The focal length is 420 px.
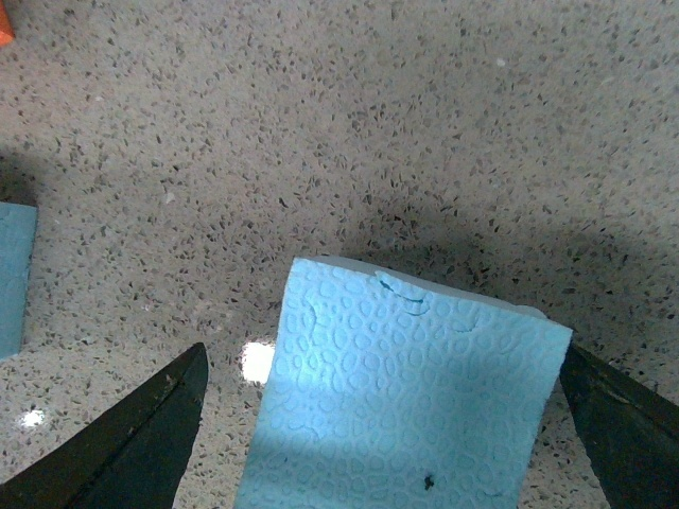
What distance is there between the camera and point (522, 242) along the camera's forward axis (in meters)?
0.140

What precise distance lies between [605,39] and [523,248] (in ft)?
0.237

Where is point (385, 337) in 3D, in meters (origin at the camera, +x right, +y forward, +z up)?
(0.009, 0.084, -0.015)

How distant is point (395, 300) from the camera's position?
0.084 m

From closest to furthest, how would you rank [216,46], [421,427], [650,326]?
[421,427] → [650,326] → [216,46]

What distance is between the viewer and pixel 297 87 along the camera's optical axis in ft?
0.494

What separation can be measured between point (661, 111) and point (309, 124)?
11.4 cm

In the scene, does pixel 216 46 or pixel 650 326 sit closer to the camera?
pixel 650 326

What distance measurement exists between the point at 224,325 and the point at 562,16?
6.17 inches

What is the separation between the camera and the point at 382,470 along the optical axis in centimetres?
8.3

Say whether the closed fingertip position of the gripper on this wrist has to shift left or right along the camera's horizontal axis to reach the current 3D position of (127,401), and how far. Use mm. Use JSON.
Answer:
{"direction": "left", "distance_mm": 47}

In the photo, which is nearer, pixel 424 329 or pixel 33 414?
pixel 424 329

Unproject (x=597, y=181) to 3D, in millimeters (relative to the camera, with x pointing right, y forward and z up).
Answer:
(84, 136, 25)

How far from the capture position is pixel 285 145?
151 millimetres

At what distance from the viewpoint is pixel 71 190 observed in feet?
0.540

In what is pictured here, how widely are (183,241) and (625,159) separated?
15.4cm

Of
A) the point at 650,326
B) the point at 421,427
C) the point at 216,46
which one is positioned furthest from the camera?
the point at 216,46

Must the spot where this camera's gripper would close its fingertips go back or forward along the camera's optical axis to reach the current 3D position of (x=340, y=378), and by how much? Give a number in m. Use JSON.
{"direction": "back", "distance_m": 0.017}

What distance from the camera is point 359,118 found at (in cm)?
14.7

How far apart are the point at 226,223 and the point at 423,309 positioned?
0.095 meters

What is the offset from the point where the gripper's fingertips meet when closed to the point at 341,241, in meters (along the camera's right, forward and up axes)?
(-0.008, 0.048, 0.029)

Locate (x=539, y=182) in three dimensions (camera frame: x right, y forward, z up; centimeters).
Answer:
(6.6, 13.9, 2.5)

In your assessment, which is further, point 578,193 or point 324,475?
point 578,193

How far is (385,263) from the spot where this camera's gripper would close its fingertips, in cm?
5.1

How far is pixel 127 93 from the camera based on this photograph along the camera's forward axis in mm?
161

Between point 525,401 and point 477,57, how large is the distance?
4.48 inches

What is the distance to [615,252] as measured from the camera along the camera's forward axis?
5.34 inches
